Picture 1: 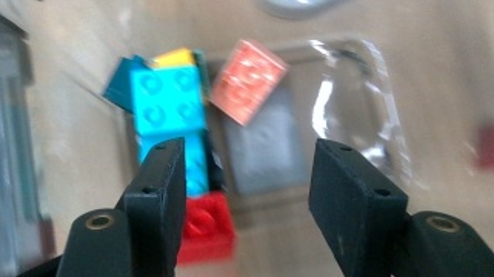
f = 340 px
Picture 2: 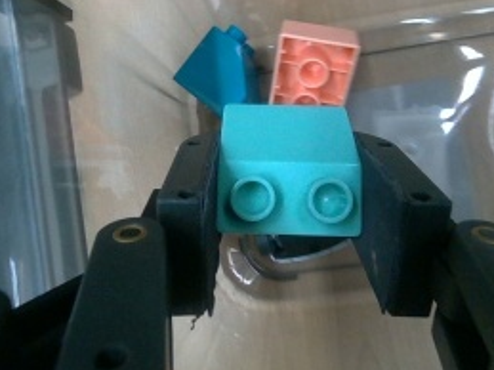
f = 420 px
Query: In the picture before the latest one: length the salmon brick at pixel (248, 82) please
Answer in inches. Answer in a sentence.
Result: At its longest, the salmon brick at pixel (248, 82) measures roughly 2.0 inches.
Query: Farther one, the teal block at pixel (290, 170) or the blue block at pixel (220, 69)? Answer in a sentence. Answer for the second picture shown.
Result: Comparing the blue block at pixel (220, 69) and the teal block at pixel (290, 170), the more distant object is the blue block.
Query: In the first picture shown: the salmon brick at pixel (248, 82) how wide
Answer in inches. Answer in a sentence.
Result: In reality, the salmon brick at pixel (248, 82) is 1.4 inches wide.
